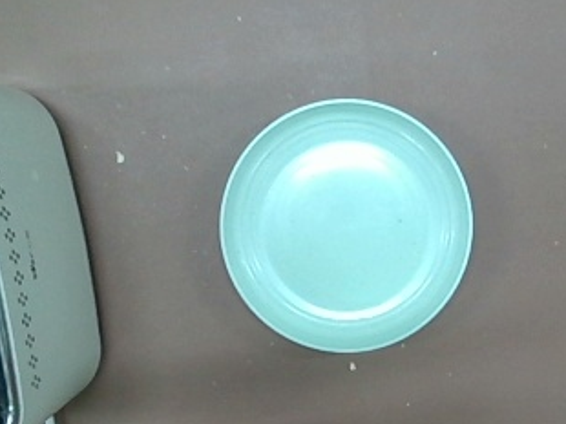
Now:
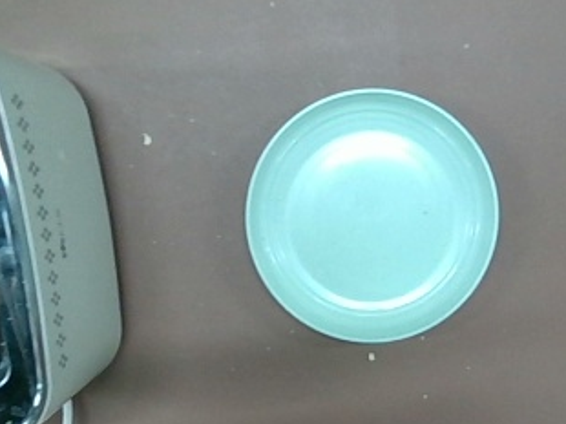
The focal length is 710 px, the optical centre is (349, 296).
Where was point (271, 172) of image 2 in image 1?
[244, 186]
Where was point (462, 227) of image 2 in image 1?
[438, 234]
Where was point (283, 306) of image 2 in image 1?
[261, 318]
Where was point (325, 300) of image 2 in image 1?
[304, 311]
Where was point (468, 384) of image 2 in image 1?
[450, 391]
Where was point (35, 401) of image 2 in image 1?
[7, 423]
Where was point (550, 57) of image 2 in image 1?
[519, 61]
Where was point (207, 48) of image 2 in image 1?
[176, 64]
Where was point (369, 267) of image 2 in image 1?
[346, 277]
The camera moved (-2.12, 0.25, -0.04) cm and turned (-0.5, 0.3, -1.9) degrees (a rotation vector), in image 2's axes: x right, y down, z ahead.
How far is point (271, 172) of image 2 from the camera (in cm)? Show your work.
Match in image 1: (244, 186)
Lens distortion: small
Without the rotation = (244, 186) rotated by (0.5, -0.3, 1.9) degrees = (244, 176)
Shift in x = 244 − 271 = -27 px
Pixels from centre = 244 − 349 = -105 px
Depth = (focal length × move right − pixels from centre × move ahead) ÷ shift = (710 × (-2.12) − (-105) × (-0.04)) ÷ (-27) = (-1505.2 − 4.2) ÷ (-27) = -1509.4 ÷ (-27) = 55.9 cm
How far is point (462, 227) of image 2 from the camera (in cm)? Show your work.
Match in image 1: (438, 234)
Lens distortion: small
Without the rotation = (438, 234) rotated by (0.5, -0.3, 1.9) degrees = (436, 231)
Shift in x = 436 − 462 = -26 px
Pixels from centre = 436 − 349 = 87 px
Depth = (focal length × move right − pixels from centre × move ahead) ÷ shift = (710 × (-2.12) − 87 × (-0.04)) ÷ (-26) = (-1505.2 − (-3.48)) ÷ (-26) = -1501.72 ÷ (-26) = 57.8 cm
